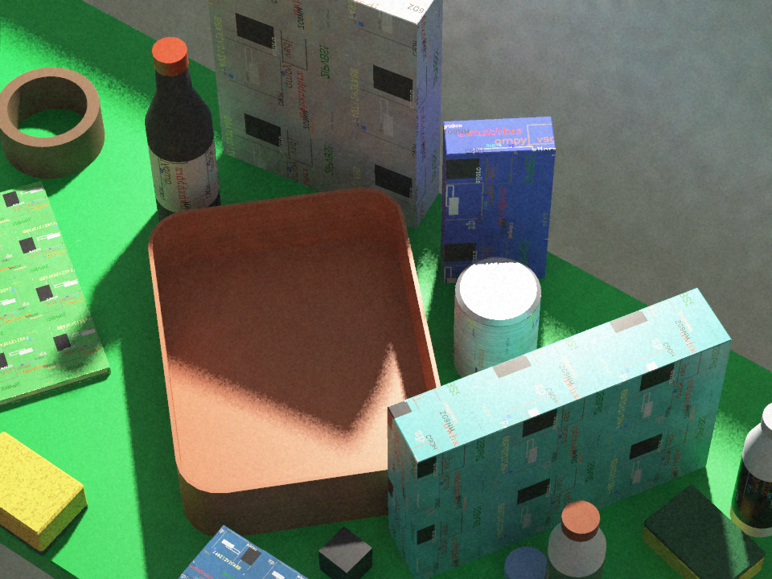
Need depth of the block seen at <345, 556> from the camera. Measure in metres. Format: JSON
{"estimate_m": 1.89}

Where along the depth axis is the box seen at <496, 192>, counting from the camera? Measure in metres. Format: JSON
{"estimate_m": 1.98}

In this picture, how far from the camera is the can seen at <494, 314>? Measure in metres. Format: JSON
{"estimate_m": 1.93}

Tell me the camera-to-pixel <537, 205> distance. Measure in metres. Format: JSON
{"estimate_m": 2.00}

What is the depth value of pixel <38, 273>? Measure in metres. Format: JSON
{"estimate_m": 2.09}

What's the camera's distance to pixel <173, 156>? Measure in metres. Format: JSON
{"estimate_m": 2.02}

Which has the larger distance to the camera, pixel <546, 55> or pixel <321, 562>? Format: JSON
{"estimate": "pixel <546, 55>"}

